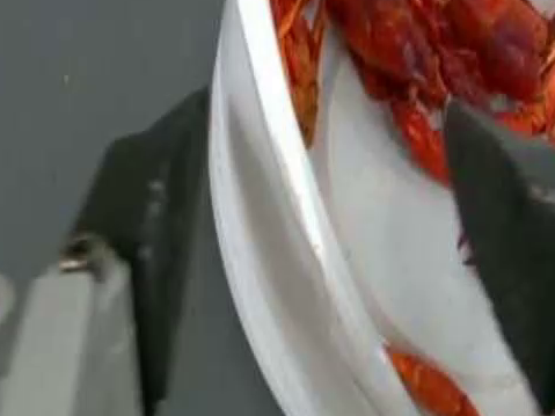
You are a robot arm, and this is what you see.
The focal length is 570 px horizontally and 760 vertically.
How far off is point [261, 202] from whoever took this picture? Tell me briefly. The camera sees point [261, 202] at a depth of 12.9 centimeters.
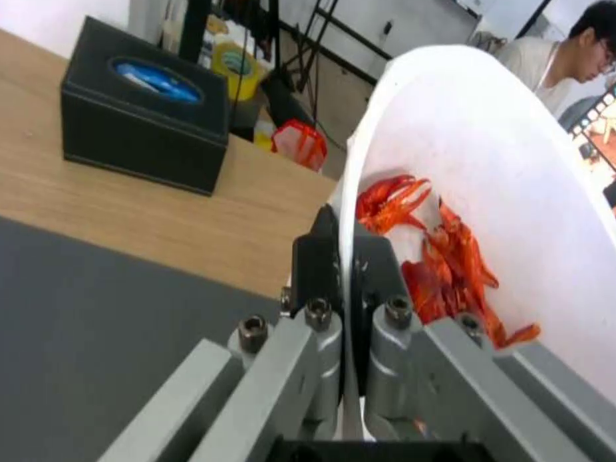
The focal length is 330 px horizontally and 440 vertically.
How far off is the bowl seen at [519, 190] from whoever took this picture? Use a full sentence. The camera sees the bowl seen at [519, 190] at a depth of 21.6 centimeters.
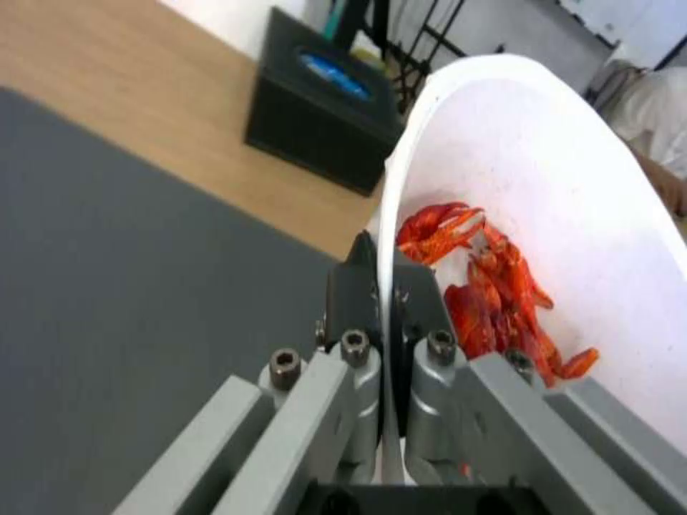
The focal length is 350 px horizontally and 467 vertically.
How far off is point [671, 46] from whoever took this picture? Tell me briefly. The camera sees point [671, 46] at a depth of 266.0 centimeters.
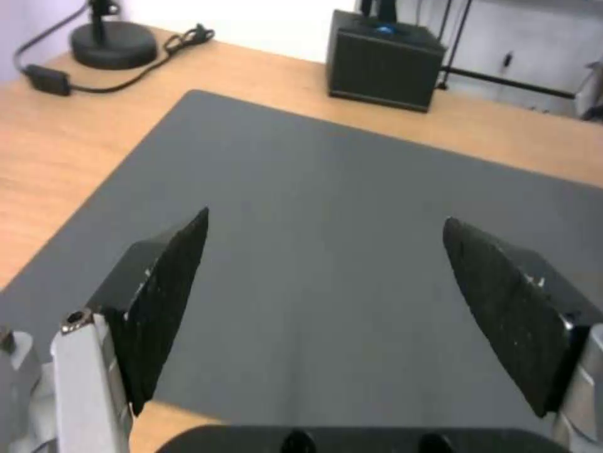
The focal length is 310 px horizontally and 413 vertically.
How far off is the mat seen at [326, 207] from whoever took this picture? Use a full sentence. The camera sees the mat seen at [326, 207] at a depth of 38.8 centimeters.
